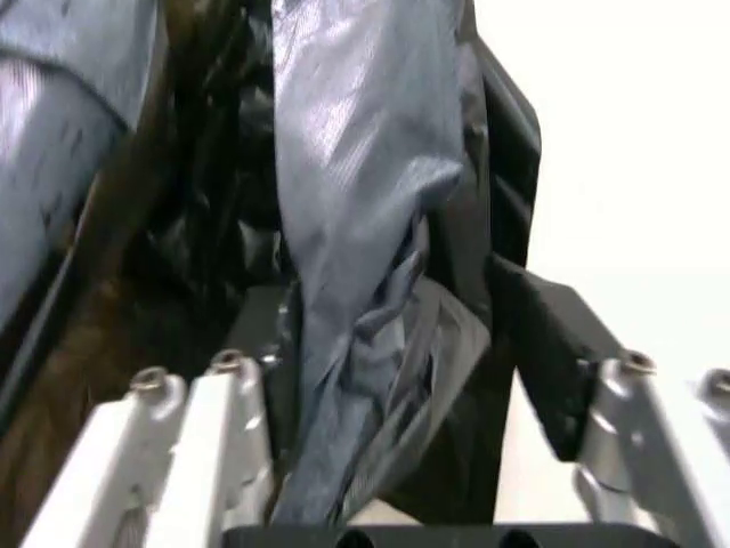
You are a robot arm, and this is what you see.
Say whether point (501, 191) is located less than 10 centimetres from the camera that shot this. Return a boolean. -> False
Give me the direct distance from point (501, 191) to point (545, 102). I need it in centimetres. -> About 9.0 centimetres
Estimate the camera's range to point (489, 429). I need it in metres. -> About 0.252 metres
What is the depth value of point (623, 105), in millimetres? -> About 260 millimetres
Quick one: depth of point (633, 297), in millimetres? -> About 286 millimetres
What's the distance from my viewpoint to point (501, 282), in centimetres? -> About 12.6 centimetres
